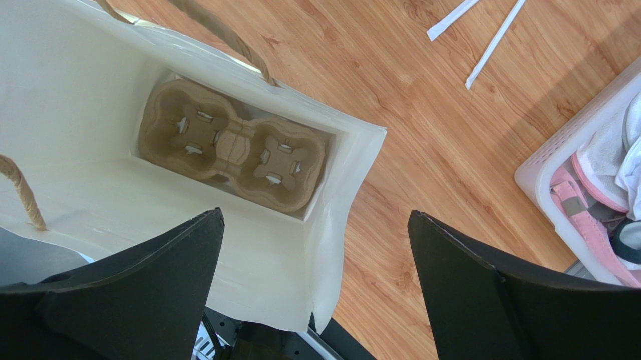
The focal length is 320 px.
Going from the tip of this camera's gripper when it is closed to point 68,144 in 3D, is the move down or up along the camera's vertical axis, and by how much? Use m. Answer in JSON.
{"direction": "up", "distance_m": 0.045}

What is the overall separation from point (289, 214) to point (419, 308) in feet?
0.75

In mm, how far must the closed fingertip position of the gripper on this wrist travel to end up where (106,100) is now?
257

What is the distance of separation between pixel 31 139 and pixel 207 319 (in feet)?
0.99

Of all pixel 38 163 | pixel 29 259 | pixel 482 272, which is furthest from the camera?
pixel 29 259

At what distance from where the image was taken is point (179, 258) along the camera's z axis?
0.10 metres

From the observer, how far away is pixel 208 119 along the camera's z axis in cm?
40.3

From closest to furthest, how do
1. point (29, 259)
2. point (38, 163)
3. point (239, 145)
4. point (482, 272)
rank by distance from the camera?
point (482, 272) < point (38, 163) < point (239, 145) < point (29, 259)

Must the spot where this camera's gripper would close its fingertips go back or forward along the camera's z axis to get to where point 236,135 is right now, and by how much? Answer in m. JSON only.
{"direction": "forward", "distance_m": 0.238}

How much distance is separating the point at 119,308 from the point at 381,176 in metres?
0.38

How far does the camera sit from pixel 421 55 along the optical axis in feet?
1.37

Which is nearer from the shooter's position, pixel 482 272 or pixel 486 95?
pixel 482 272

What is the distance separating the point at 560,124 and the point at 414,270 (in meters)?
0.28

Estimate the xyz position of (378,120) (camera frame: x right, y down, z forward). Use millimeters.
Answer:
(81, -77, 423)

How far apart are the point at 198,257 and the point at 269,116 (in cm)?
30.5

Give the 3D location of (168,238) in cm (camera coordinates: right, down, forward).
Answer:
(-4.9, 2.0, 10.6)

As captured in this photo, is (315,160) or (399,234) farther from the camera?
(399,234)

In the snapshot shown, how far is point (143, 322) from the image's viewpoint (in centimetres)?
8.2

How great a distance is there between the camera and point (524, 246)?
0.45 metres

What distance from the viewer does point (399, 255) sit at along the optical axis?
17.45 inches

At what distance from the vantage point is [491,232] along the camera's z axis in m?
0.45

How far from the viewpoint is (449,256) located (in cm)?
10.3

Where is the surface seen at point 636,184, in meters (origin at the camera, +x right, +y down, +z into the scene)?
(0.369, 0.006, 0.369)

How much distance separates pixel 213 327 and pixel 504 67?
0.52 metres

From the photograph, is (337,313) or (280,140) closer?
(280,140)

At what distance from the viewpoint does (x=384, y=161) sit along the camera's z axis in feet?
1.41

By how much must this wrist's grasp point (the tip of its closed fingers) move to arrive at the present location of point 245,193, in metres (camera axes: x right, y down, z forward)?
(-0.088, 0.002, 0.253)
